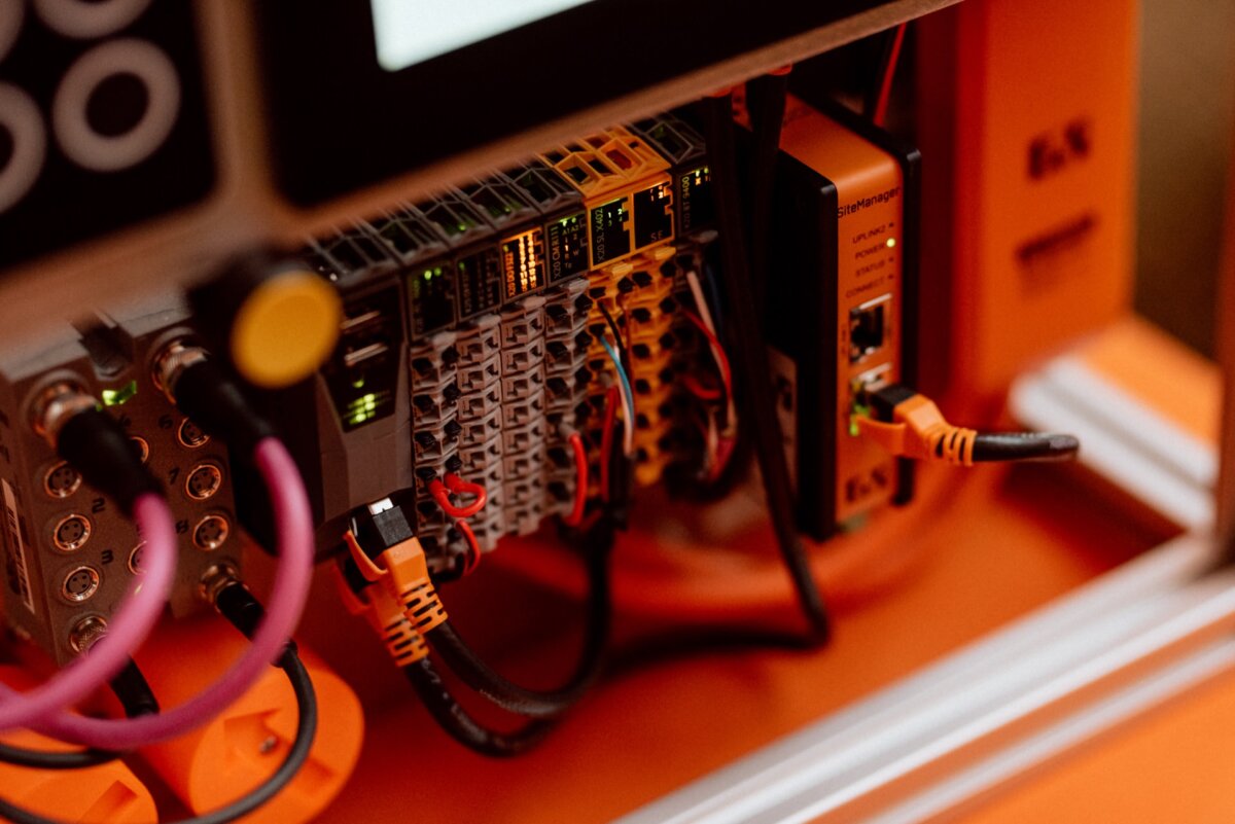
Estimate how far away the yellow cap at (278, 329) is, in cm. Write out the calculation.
Edges: (287, 269), (287, 387)
Physical span ≈ 2.5 cm
Span in the image = 387 - 269 = 118 px
Focal length ≈ 3020 px
Depth = focal length * physical span / span in the image = 3020 * 2.5 / 118 = 64.0 cm
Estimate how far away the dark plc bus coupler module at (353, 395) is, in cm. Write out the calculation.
Edges: (351, 227), (361, 507)
Physical span ≈ 6.9 cm
Span in the image = sqrt((361 - 351)^2 + (507 - 227)^2) = 280 px
Depth = focal length * physical span / span in the image = 3020 * 6.9 / 280 = 74.4 cm
